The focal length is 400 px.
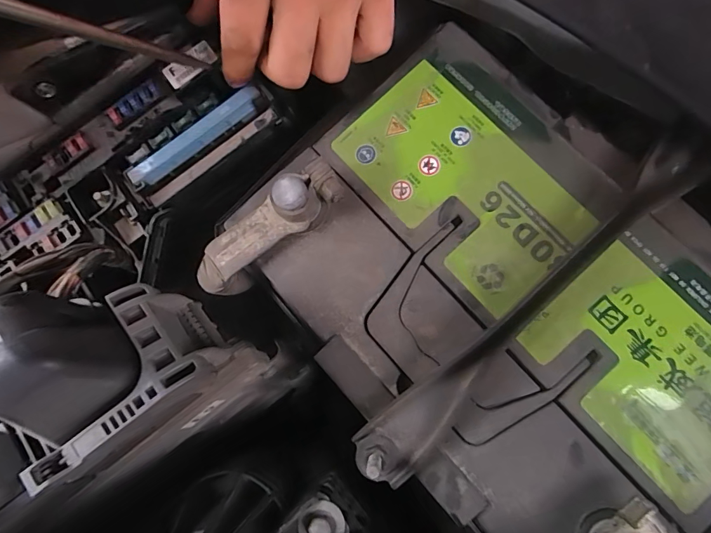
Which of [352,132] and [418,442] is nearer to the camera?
[418,442]

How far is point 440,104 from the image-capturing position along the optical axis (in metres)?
0.203

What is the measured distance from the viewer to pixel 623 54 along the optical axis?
0.175 m

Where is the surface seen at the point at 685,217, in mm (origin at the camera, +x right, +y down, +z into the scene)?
(155, -23, 178)

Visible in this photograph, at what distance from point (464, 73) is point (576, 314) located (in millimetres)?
133

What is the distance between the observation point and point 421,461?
178mm

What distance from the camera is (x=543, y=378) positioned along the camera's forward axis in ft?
0.583

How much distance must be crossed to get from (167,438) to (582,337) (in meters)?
0.199

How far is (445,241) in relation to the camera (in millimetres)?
193

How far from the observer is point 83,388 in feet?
0.442

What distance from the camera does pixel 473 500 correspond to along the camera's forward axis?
0.173m

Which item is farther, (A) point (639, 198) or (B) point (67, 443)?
(A) point (639, 198)

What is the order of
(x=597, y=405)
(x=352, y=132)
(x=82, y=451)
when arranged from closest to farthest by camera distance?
1. (x=82, y=451)
2. (x=597, y=405)
3. (x=352, y=132)

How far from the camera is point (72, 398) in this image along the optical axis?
13.4 cm

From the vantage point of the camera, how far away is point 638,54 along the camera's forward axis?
0.571 ft

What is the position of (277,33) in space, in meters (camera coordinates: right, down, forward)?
(-0.035, -0.107, 0.186)

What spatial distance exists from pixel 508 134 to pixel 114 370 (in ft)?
0.646

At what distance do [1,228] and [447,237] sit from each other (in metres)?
0.250

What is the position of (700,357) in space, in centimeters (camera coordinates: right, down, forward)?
(15.5, 4.1, 17.0)

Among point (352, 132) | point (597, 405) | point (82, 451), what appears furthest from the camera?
point (352, 132)

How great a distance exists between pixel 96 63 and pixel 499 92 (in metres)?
0.228

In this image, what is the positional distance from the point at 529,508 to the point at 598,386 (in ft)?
0.204

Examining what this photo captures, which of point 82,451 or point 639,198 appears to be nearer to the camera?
point 82,451
